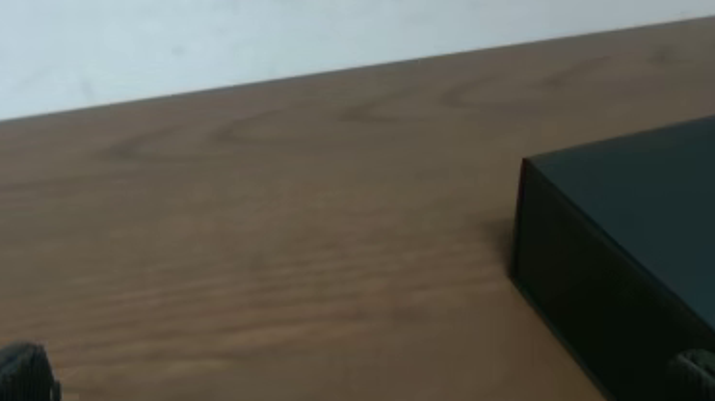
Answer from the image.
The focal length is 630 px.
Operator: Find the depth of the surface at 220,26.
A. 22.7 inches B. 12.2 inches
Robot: A.
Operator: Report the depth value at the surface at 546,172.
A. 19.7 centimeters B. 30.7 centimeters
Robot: B.
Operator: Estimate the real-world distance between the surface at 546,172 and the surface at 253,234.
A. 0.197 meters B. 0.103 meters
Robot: A.
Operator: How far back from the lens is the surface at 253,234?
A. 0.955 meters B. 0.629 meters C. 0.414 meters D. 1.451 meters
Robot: C.
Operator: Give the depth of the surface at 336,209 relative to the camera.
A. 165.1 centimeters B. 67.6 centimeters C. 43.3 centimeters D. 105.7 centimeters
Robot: C.
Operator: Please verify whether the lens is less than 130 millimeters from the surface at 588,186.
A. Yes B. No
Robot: B.
